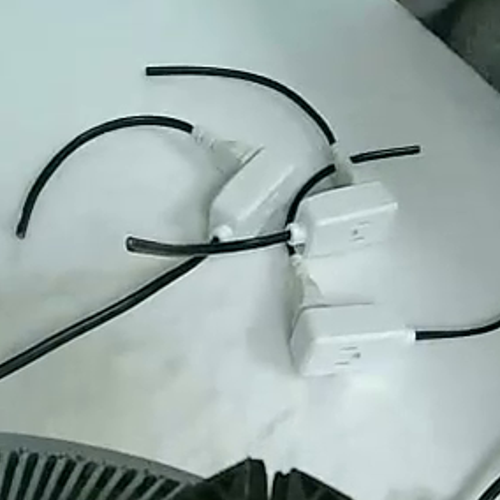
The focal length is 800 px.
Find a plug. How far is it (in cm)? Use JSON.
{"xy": [349, 219], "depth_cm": 39.5}
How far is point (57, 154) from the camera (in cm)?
40.1
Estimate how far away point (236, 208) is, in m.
0.385
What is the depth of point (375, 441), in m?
0.365
